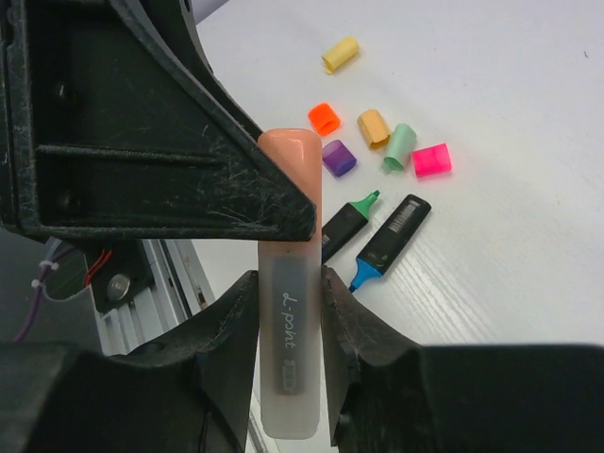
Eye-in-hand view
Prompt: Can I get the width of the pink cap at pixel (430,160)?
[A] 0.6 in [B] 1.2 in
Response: [B]

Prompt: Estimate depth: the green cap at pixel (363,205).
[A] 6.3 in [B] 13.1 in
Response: [B]

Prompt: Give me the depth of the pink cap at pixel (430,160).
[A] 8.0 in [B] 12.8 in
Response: [B]

